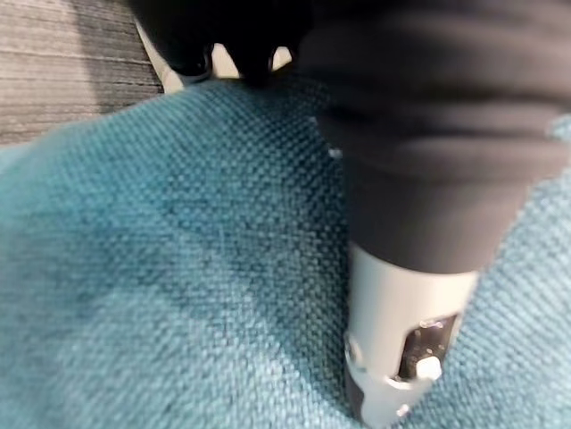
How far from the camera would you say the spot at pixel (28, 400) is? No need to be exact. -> The spot at pixel (28, 400) sits about 78 mm away.
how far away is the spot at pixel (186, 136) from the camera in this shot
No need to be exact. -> Approximately 81 mm.
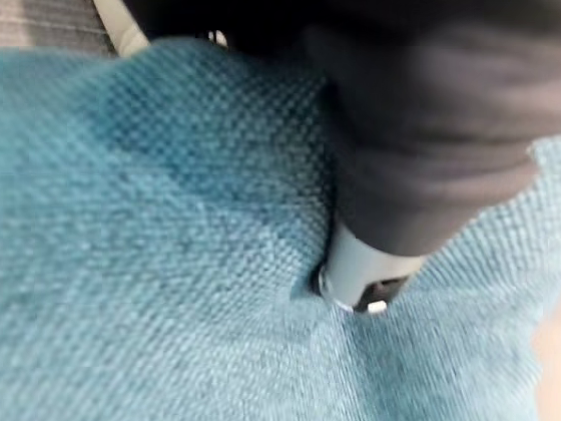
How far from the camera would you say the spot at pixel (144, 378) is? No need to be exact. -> The spot at pixel (144, 378) sits about 77 mm away.
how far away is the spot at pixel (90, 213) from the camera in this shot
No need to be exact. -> Approximately 70 mm.
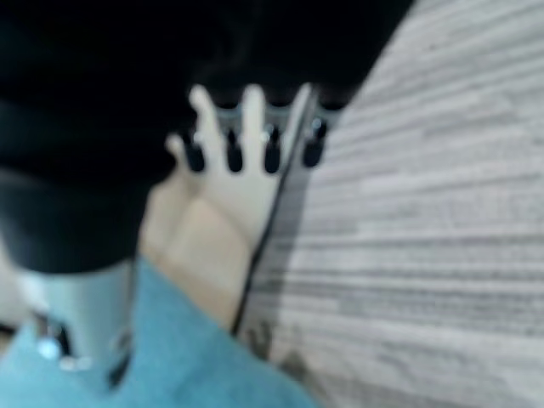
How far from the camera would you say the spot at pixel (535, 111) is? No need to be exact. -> The spot at pixel (535, 111) sits about 446 mm away.
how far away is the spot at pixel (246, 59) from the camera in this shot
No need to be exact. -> Approximately 62 mm.
